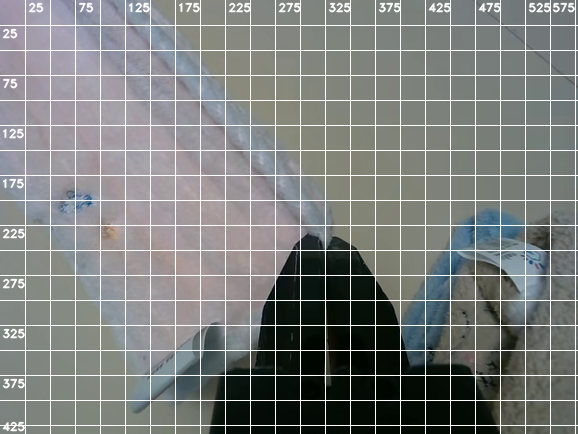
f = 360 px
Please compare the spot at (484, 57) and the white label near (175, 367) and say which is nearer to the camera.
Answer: white label near (175, 367)
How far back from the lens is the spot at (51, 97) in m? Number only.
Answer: 0.165
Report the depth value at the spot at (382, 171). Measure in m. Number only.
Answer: 0.216
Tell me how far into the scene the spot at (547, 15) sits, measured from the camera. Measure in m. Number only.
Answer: 0.340
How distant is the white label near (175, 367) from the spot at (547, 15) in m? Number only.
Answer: 0.440
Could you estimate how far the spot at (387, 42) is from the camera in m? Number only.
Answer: 0.264
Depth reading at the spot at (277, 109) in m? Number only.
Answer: 0.214
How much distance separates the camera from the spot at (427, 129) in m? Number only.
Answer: 0.239
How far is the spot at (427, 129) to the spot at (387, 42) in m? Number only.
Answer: 0.078
